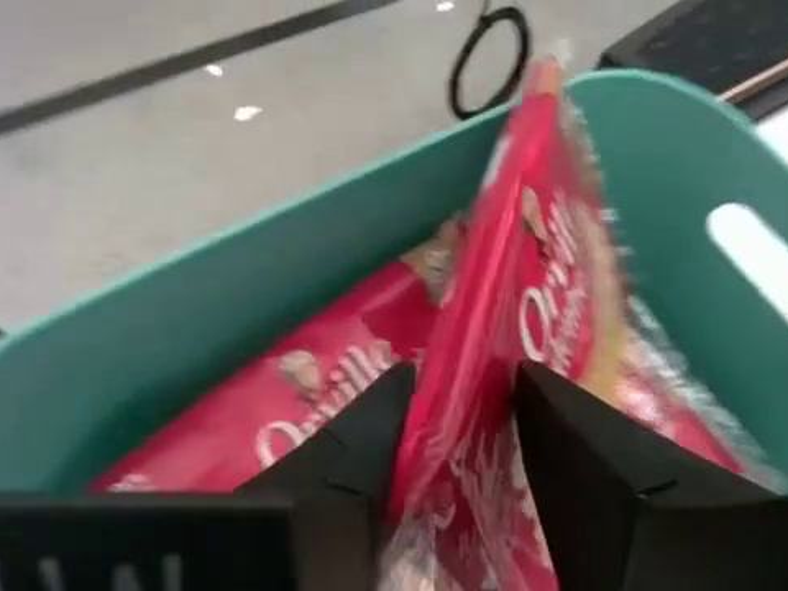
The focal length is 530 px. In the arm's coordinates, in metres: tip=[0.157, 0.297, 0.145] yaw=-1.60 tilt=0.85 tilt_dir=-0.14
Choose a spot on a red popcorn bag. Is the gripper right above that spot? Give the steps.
Red popcorn bag: pixel (524, 281)
Where the gripper would land: (470, 393)
Gap right in the image ~ 0.010 m
Gap up in the image ~ 0.022 m
Image right, in the arm's axes = (cos(yaw), sin(yaw)) = (cos(-1.60), sin(-1.60)) = (-0.029, -1.000)
Image up, in the arm's axes = (-sin(yaw), cos(yaw)) = (1.000, -0.029)
Move = gap right * image right + gap up * image up = 0.010 * (-0.029, -1.000) + 0.022 * (1.000, -0.029) = (0.022, -0.011) m
Target = tip + move = (0.157, 0.297) + (0.022, -0.011) = (0.179, 0.286) m
Distance to move = sqrt(0.022**2 + (-0.011)**2) = 0.025 m
Lined up (within 0.02 m)? 0.025 >= 0.02, so no
